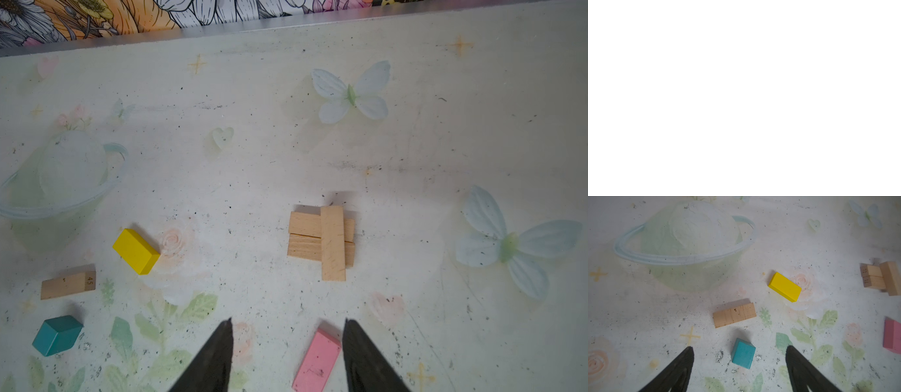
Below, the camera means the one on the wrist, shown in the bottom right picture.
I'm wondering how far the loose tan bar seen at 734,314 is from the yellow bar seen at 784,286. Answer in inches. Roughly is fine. Estimated: 4 in.
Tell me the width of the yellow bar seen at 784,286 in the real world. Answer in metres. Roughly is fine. I'd put it at 0.03 m.
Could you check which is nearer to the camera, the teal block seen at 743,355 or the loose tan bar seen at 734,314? The teal block sits closer.
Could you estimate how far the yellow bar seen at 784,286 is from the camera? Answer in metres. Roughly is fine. About 0.22 m.
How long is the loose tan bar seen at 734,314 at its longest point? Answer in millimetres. Probably 75 mm.
